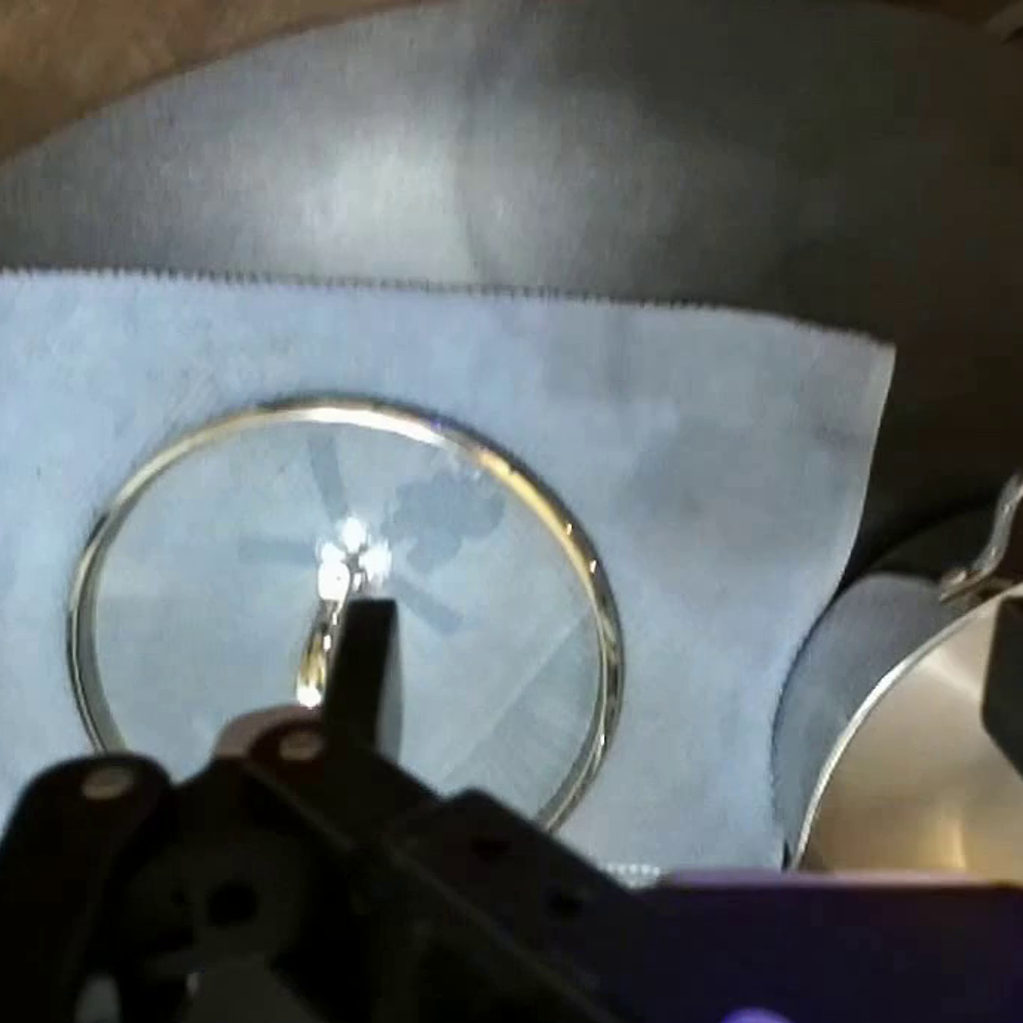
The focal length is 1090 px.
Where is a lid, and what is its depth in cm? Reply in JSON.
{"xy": [321, 502], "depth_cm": 47.9}
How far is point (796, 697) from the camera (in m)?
0.46
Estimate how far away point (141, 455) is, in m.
0.48
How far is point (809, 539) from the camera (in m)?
0.46
